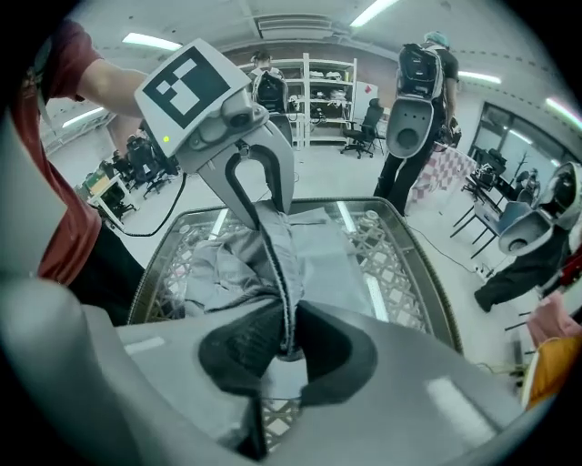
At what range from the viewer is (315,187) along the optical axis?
1.69 metres

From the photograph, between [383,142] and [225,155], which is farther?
[383,142]

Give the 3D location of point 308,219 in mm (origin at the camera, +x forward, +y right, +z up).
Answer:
(306, 37, 29)

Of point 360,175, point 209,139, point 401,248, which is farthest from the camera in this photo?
point 360,175

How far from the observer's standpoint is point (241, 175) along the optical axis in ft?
6.70

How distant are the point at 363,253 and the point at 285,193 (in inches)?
7.93

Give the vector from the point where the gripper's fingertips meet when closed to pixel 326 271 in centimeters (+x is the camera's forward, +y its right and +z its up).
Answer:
(9.1, 5.8, -0.6)

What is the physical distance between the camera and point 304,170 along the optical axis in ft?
6.66

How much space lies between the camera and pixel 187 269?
0.25 meters

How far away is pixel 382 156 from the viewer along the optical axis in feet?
8.50

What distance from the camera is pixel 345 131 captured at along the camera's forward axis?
238.0cm

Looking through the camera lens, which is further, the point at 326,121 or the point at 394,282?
the point at 326,121

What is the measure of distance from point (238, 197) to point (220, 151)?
5.4cm

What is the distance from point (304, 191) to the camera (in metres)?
1.64

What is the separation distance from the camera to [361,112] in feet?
7.65

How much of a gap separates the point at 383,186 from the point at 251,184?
5.390 feet

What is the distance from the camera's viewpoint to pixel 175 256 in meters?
0.27

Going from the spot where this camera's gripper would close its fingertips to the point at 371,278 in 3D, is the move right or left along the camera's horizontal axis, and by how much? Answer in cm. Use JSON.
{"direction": "right", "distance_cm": 15.4}

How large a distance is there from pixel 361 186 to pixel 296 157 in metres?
1.35

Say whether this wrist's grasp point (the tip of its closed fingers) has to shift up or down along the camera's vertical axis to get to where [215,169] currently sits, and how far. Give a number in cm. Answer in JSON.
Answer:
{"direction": "up", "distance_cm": 12.1}

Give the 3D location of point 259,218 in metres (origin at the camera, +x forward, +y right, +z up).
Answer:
(0.172, -0.042, 0.018)

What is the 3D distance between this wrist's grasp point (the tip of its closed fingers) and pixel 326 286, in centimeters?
9.6

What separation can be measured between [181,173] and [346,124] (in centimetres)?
402.5

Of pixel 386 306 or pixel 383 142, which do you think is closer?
pixel 386 306

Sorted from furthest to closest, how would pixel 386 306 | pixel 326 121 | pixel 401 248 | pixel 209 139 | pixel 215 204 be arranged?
pixel 326 121 > pixel 215 204 > pixel 401 248 > pixel 386 306 > pixel 209 139

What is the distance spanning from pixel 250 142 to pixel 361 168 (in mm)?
2522

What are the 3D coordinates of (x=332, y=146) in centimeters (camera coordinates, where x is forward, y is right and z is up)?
(286.7, 95.4, 204.2)
